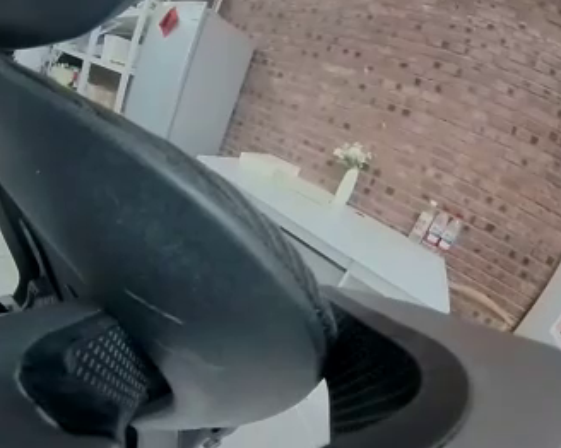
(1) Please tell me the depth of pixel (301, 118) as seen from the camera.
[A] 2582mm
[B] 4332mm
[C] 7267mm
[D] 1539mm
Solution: D
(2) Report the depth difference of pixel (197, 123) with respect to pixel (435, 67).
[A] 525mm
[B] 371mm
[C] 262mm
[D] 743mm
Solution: B
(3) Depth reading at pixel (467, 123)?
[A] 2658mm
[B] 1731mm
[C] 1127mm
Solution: C
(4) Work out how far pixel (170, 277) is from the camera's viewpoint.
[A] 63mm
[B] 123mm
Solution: A
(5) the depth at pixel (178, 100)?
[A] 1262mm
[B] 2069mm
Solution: A
